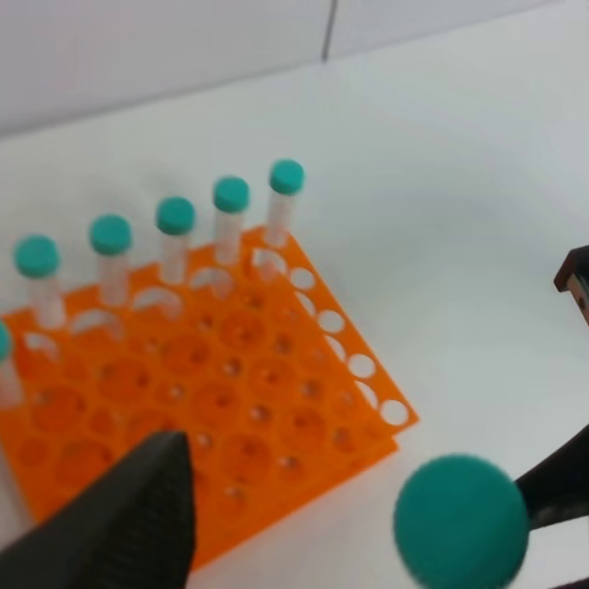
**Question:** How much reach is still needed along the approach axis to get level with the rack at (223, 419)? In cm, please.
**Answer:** 25.5 cm

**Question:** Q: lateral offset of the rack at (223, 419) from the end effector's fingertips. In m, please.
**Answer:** left 0.086 m

